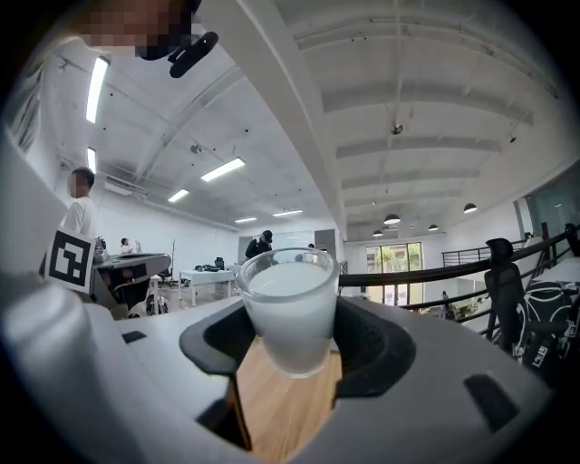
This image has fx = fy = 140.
<question>Do you think point (345, 183) or point (348, 124) is closer to the camera?</question>
<answer>point (348, 124)</answer>
<question>Is the separation between point (375, 246) and the camera under 300 cm?</question>
<answer>no</answer>
<question>Which is farther away in this picture, point (304, 230) or point (264, 155)?</question>
<answer>point (304, 230)</answer>
